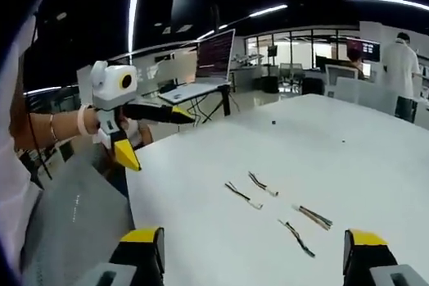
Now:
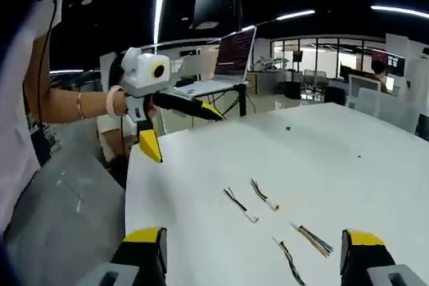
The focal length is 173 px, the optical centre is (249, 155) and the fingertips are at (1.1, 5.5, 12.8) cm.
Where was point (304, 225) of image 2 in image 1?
[303, 205]
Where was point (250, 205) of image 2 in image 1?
[252, 194]
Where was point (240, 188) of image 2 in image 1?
[240, 180]
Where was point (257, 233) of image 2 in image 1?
[262, 218]
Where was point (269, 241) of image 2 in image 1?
[275, 223]
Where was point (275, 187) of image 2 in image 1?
[271, 176]
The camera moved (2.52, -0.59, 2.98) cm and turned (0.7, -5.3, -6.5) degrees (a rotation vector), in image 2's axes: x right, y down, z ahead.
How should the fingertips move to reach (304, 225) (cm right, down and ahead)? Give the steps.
Same point in image 1: (303, 205)
Lens distortion: too large to triangulate
Estimated depth: about 25.5 cm
Right of the camera: about 8.9 cm
Down from the camera: about 11.3 cm
Offset = (right, down, depth) - fingertips = (8.9, 11.3, 25.5) - (1.1, 5.5, 12.8) = (7.8, 5.8, 12.7) cm
If I closed now, would that point be between the fingertips? no
